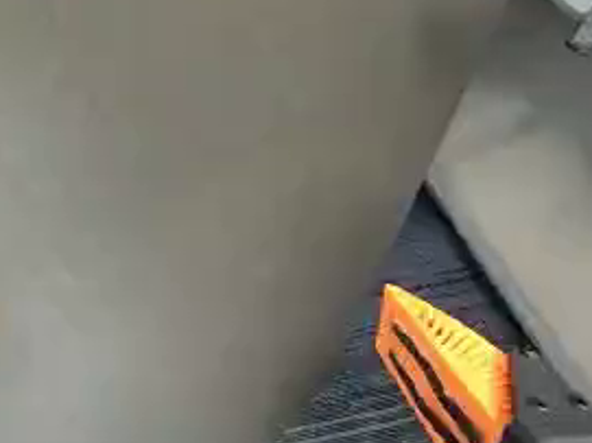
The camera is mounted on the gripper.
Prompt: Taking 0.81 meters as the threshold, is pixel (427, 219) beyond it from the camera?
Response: Yes.

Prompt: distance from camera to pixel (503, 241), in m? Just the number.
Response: 1.3

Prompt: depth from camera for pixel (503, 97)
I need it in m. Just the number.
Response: 1.3

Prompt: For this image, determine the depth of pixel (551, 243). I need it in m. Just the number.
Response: 1.2

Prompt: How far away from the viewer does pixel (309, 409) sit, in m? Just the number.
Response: 1.1

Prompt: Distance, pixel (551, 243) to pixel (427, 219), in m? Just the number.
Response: 0.3

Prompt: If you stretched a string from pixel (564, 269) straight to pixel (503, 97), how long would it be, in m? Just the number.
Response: 0.4

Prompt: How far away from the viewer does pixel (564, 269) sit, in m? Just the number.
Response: 1.2

